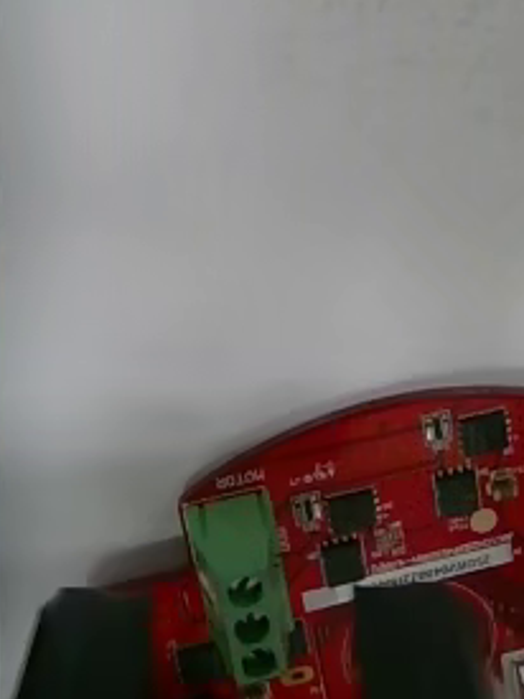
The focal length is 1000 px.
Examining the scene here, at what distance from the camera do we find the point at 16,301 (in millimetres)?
109

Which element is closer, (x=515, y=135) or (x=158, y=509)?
(x=515, y=135)

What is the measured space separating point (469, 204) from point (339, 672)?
0.07m

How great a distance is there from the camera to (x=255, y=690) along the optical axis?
5.51 inches

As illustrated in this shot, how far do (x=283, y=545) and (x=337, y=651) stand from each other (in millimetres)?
19

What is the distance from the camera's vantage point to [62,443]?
0.398ft

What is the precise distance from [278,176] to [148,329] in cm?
2.3

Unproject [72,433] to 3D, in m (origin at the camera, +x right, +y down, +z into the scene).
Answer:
(-0.022, 0.009, 0.121)

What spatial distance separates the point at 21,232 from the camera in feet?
0.34

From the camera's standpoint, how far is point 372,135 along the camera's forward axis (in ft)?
0.35

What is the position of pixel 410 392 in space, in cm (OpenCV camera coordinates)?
(1.8, 0.5, 12.7)

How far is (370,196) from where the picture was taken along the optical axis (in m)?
0.11

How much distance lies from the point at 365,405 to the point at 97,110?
0.05 metres

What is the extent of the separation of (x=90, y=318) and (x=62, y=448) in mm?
18

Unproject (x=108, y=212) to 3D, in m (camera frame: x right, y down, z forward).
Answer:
(-0.016, -0.015, 0.105)

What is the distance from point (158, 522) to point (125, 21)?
0.211 ft

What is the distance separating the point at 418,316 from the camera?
12.0cm

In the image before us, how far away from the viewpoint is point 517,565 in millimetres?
138

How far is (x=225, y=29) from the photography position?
0.315ft
